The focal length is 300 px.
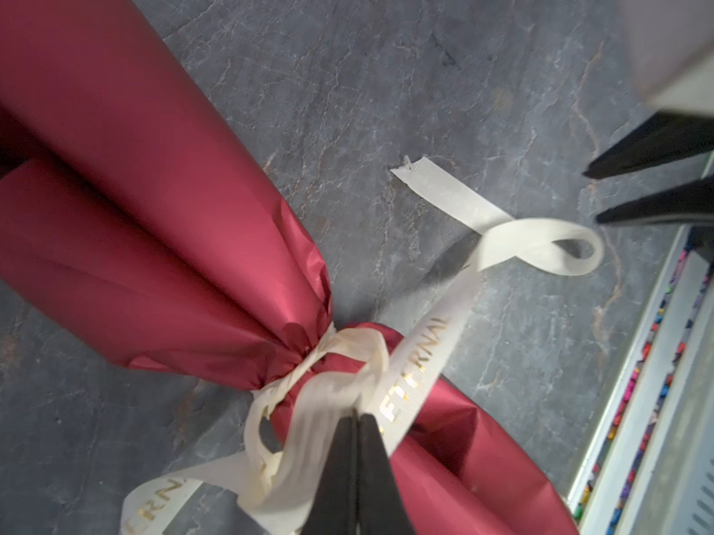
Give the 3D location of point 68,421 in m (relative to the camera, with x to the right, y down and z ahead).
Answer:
(-0.163, 0.081, 0.168)

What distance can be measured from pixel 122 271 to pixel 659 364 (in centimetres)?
38.0

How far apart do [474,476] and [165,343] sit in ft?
0.531

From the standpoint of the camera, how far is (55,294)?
0.113 meters

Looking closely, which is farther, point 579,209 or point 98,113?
point 579,209

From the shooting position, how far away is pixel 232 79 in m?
0.206

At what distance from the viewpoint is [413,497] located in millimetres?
134

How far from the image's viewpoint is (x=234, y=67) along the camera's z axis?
8.14 inches

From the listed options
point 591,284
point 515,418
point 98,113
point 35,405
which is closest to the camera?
point 98,113

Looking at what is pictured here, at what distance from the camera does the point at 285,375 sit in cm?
14.9

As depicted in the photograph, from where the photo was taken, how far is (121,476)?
17.0 cm

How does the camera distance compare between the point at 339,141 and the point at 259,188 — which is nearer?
the point at 259,188

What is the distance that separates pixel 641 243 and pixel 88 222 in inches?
14.85

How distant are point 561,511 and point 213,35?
14.00 inches

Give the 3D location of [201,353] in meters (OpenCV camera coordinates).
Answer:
(-0.072, 0.037, 0.139)

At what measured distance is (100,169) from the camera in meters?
0.112

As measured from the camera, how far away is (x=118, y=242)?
11.8 centimetres
